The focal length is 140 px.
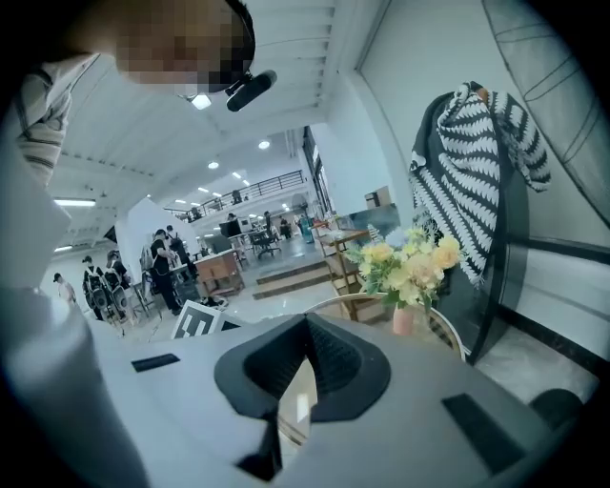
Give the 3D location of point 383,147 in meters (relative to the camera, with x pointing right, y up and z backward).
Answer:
(0.793, 0.996, -1.210)

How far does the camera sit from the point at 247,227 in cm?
363.4

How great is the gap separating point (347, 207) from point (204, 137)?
2955 millimetres

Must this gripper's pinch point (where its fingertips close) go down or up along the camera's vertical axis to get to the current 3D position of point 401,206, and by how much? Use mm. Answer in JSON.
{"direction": "up", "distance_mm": 440}

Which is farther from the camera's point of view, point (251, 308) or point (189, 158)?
point (189, 158)

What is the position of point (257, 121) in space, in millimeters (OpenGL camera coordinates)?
(-849, 2162, -2014)

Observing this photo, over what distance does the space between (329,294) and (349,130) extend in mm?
2155

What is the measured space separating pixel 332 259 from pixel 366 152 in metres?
1.36

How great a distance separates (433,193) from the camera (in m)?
0.47

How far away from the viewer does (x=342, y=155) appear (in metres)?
2.14

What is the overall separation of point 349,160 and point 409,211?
1.24 metres

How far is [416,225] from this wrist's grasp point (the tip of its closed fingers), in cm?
76.2

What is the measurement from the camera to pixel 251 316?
4.945 ft

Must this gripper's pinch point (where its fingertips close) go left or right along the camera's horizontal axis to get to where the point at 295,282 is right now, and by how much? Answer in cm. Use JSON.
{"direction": "left", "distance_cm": 13.0}

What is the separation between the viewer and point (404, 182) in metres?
1.25

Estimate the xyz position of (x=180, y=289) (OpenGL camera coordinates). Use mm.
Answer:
(-2442, -876, -2219)

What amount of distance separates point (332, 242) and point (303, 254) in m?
1.94

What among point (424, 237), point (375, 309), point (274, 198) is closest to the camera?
point (424, 237)

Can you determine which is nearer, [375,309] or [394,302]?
[394,302]

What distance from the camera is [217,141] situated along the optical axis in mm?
2029

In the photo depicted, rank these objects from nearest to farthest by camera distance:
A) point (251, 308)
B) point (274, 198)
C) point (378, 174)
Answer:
point (378, 174), point (251, 308), point (274, 198)

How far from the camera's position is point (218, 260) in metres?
2.08

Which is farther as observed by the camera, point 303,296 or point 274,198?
point 274,198

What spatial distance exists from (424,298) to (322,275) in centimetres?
168.9

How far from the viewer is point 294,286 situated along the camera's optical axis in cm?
186.8

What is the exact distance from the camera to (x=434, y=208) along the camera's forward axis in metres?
0.48

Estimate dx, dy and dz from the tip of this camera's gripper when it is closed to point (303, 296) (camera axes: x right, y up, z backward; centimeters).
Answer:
(-2.3, -57.0, -154.3)
